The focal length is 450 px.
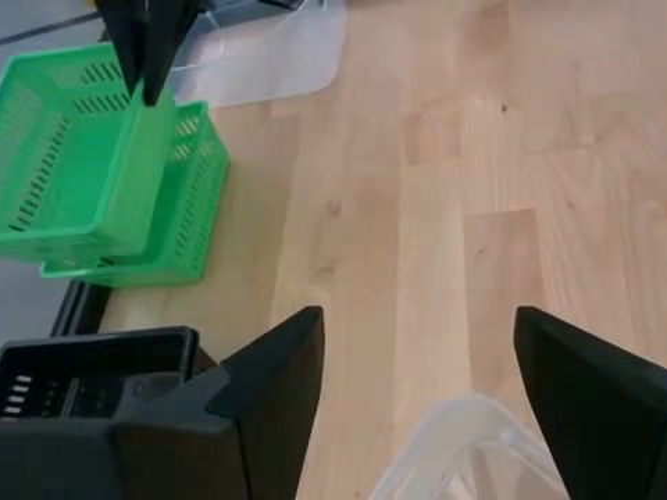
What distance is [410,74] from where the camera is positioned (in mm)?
388

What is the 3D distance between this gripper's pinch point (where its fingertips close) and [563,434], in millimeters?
38

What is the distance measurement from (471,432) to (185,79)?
453 millimetres

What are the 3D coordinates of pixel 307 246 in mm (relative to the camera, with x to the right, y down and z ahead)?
(-18, -2, 345)

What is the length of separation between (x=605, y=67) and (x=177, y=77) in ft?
1.40

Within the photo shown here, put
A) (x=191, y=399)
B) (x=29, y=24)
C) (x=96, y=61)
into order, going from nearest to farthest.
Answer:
(x=191, y=399) < (x=96, y=61) < (x=29, y=24)

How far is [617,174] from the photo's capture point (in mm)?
278

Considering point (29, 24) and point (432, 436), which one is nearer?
point (432, 436)

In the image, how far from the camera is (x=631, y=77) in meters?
0.31

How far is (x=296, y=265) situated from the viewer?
0.34 m

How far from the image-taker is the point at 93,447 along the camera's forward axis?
37mm

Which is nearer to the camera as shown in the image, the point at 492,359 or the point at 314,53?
the point at 492,359

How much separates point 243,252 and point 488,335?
0.20 metres

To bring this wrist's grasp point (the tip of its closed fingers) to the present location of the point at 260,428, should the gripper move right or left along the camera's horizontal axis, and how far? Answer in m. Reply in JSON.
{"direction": "left", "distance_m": 0.032}

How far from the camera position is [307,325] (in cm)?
9.4

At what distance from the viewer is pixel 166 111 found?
1.080 ft

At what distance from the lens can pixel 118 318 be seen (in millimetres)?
381

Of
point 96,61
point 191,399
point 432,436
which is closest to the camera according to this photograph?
point 191,399

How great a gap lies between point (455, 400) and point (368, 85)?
27.8 cm

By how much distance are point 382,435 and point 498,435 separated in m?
0.07

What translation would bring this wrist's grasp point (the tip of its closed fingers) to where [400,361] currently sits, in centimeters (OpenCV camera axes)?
(2.1, 5.0, 17.0)

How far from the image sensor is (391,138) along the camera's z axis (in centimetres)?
36.3

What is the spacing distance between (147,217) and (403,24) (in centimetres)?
29.1

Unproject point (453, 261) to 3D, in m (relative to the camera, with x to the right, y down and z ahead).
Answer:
(0.081, 0.008, 0.295)

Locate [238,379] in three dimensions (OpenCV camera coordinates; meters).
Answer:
(-0.014, 0.020, 0.071)

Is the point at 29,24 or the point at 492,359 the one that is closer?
the point at 492,359

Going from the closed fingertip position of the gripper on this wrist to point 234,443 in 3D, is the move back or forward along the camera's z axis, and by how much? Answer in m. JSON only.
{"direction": "back", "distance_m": 0.048}
